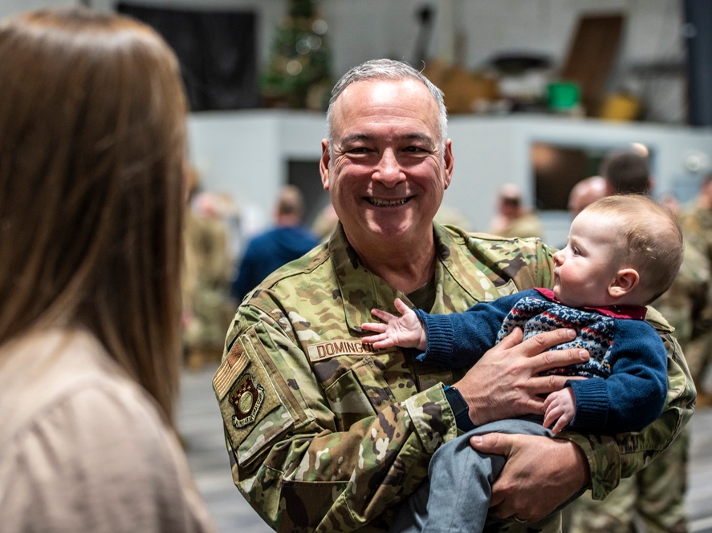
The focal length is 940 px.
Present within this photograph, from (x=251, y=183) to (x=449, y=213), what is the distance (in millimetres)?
4245

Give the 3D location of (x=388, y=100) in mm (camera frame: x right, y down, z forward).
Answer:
(72, -363, 2062)

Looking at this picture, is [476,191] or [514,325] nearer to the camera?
[514,325]

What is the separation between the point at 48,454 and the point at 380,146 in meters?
1.30

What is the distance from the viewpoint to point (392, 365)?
78.2 inches

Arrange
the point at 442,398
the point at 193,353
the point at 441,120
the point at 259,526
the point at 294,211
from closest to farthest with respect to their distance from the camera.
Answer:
the point at 442,398, the point at 441,120, the point at 259,526, the point at 294,211, the point at 193,353

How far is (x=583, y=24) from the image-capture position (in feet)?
52.5

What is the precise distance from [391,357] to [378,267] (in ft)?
0.79

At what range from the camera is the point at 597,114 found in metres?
14.8

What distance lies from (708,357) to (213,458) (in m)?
4.73

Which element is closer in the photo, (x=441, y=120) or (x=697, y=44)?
(x=441, y=120)

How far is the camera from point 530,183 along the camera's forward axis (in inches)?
478

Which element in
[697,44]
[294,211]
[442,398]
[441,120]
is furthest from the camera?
[697,44]

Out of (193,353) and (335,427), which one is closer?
(335,427)

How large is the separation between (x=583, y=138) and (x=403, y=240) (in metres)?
11.2

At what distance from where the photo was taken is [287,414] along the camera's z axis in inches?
72.6

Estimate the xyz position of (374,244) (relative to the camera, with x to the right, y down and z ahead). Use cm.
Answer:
(4, -5, 209)

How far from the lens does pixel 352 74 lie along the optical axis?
214cm

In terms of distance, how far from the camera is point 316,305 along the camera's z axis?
2018 mm

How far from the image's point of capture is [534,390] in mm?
1880

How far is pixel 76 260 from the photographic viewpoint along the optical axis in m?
1.02

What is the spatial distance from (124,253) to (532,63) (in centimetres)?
1421

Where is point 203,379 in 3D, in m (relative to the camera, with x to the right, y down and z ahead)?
(-1.61, 1.19, 9.94)
